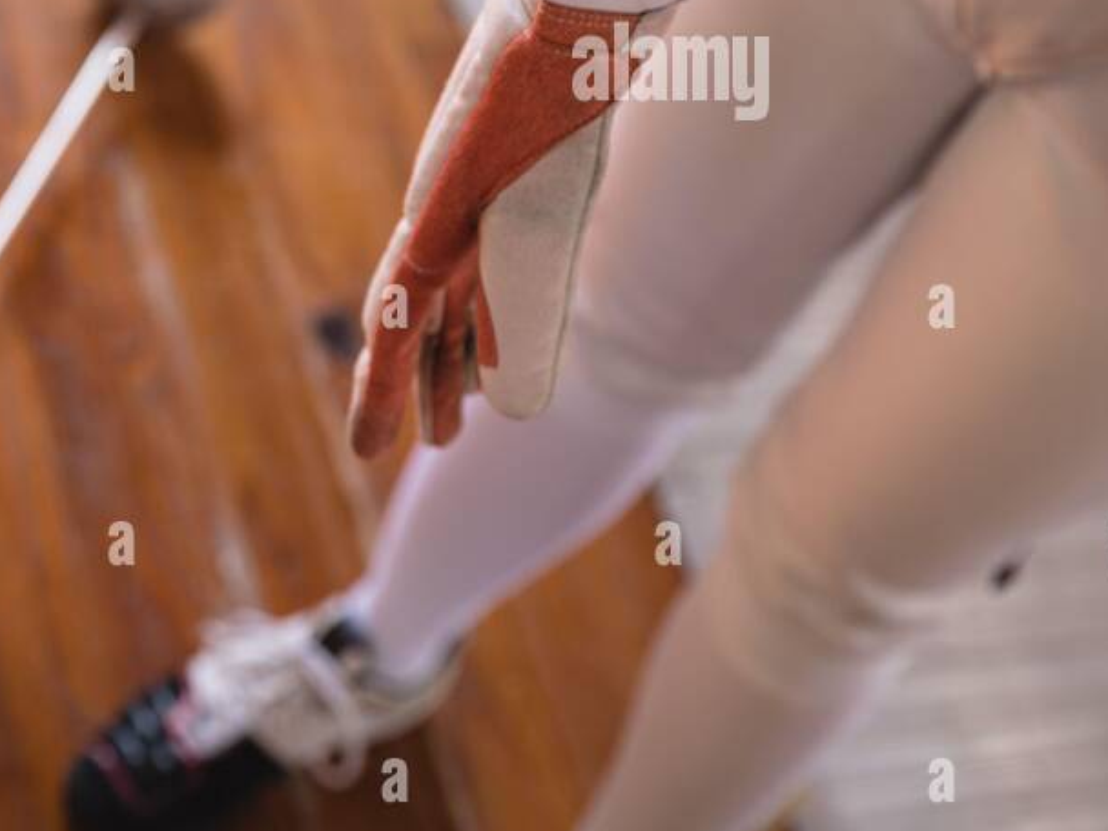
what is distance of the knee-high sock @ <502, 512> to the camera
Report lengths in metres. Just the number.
1.42
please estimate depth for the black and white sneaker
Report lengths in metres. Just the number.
1.57
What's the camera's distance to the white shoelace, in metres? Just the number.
1.56
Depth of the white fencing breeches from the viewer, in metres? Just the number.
1.23
